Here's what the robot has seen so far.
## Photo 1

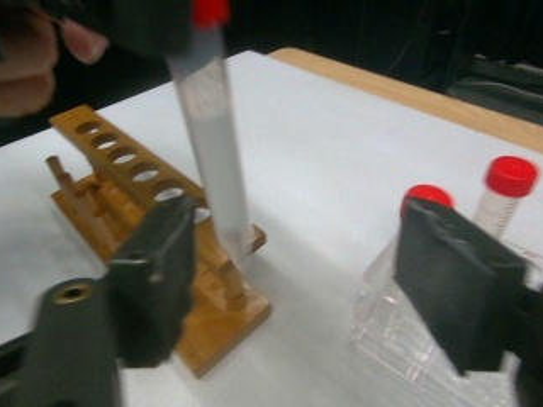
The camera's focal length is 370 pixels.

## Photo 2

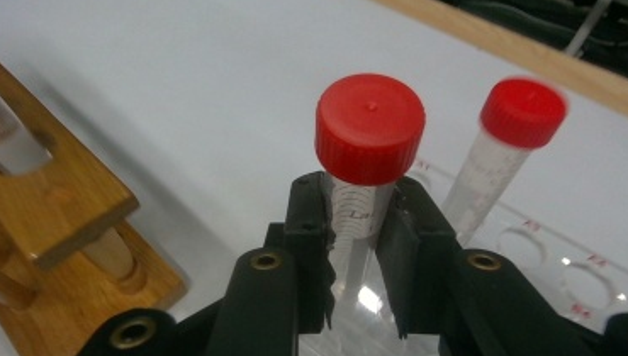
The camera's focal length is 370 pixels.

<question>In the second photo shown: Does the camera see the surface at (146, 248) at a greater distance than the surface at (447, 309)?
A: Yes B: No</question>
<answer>A</answer>
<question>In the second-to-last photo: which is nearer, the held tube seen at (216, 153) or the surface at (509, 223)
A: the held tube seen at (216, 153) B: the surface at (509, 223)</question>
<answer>A</answer>
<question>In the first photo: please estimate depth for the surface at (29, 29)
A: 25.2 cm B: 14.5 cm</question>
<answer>B</answer>
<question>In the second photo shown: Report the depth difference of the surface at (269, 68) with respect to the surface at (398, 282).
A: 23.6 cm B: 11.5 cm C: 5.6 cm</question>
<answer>A</answer>
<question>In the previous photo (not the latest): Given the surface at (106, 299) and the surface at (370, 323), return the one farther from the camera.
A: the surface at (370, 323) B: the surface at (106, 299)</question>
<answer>A</answer>
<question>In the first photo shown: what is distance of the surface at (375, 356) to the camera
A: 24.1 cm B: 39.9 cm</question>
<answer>A</answer>
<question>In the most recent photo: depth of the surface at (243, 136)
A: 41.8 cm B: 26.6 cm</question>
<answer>B</answer>
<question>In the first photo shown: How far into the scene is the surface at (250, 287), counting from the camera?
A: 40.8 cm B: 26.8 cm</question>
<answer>B</answer>
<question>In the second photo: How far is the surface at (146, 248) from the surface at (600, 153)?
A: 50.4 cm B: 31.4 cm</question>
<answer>B</answer>
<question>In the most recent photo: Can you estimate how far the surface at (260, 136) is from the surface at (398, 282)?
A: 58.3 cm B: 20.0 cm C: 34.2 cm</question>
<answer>B</answer>
